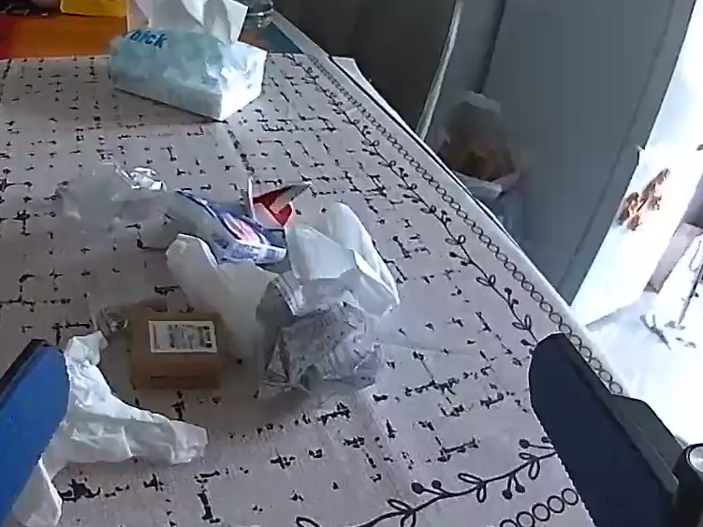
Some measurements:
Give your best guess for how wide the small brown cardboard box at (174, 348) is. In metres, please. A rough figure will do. 0.05 metres
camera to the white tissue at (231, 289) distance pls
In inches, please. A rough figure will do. 12 inches
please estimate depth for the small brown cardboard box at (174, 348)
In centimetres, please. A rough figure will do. 27 centimetres
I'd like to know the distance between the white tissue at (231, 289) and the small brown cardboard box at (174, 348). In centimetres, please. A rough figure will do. 4 centimetres
